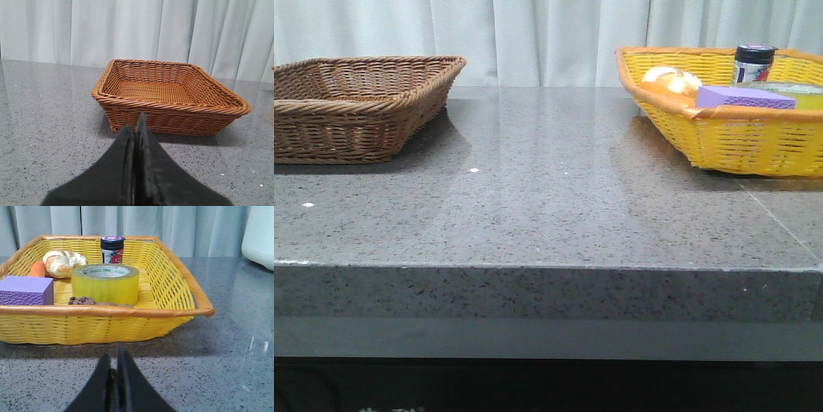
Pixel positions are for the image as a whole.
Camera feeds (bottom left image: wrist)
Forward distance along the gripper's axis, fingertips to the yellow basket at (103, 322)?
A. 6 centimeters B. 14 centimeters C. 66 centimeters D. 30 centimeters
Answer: B
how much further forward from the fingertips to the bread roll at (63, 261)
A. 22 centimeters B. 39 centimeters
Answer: B
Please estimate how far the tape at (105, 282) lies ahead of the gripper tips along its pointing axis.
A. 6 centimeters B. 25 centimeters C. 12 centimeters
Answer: B
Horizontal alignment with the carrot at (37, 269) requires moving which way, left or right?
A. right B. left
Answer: B
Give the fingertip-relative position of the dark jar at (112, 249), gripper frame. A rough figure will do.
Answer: left 0 centimeters, up 0 centimeters, forward 40 centimeters
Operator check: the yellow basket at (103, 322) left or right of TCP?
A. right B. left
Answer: B
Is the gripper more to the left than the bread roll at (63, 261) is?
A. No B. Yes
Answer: A
